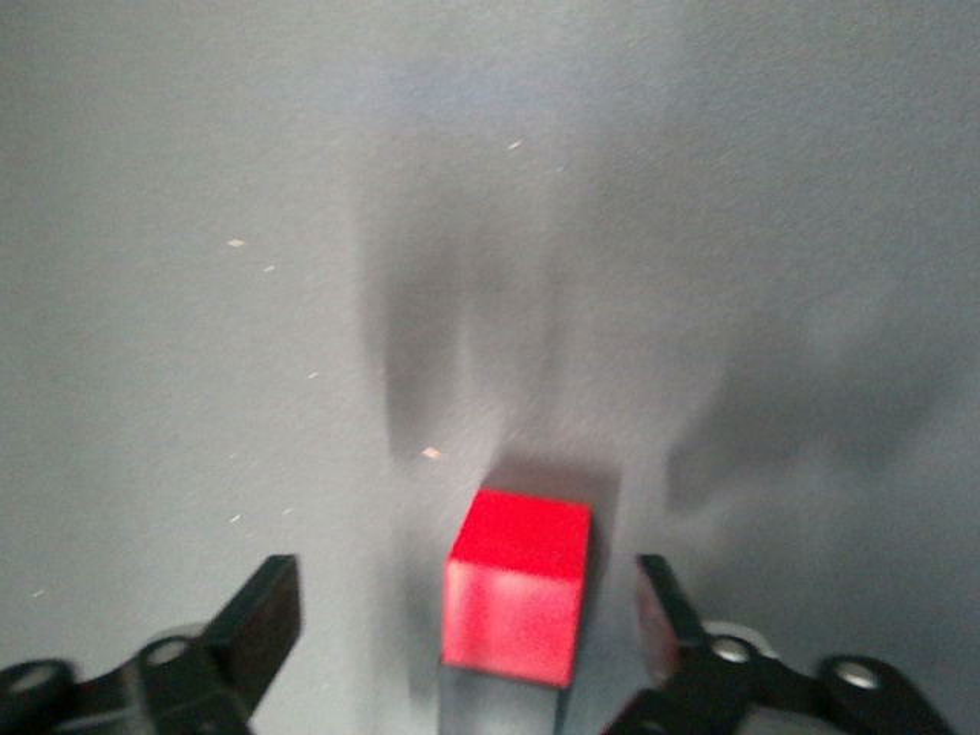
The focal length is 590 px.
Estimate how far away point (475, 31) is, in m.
0.14
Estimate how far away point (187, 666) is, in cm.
10.4
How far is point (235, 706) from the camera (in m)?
0.09
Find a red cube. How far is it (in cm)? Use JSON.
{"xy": [515, 565], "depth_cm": 14.2}
